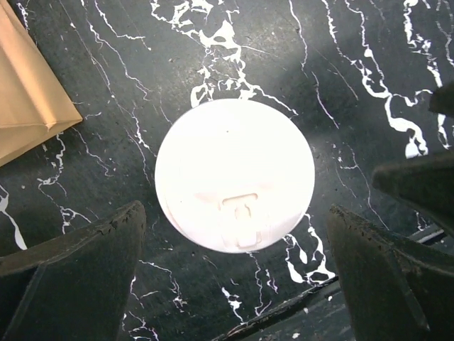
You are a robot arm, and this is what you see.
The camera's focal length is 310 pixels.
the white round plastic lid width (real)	3 inches.
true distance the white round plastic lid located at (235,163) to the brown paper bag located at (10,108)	5 inches.
